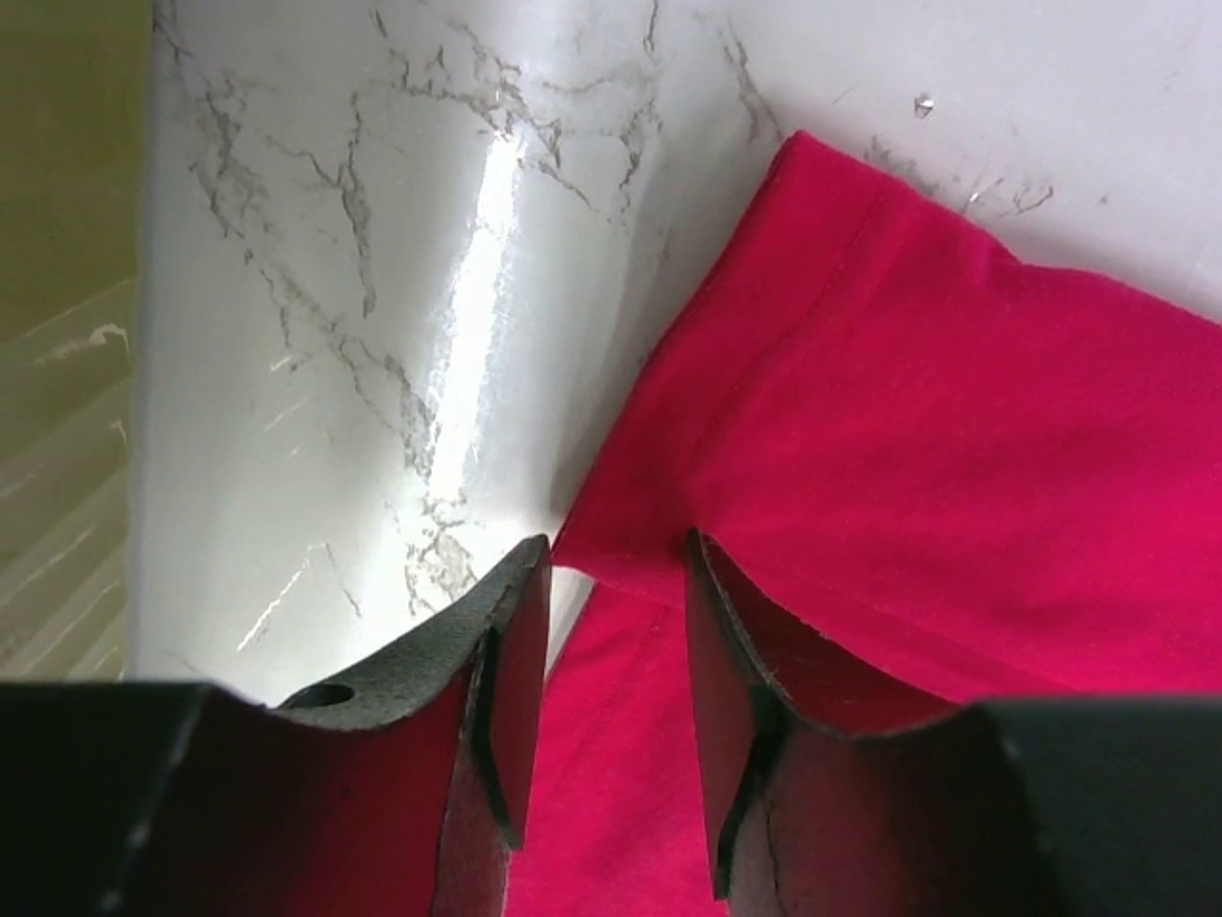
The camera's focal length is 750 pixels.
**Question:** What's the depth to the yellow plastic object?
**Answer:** About 95 mm

